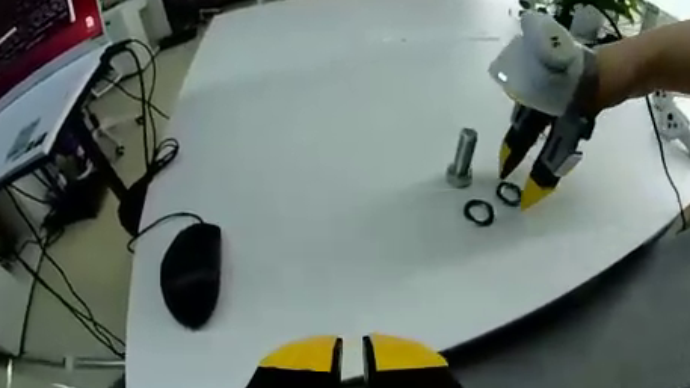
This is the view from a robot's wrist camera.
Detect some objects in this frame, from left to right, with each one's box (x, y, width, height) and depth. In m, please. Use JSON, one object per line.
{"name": "black computer mouse", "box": [160, 222, 62, 107], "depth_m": 0.270}
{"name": "metal bolt", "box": [445, 128, 32, 61], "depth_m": 0.344}

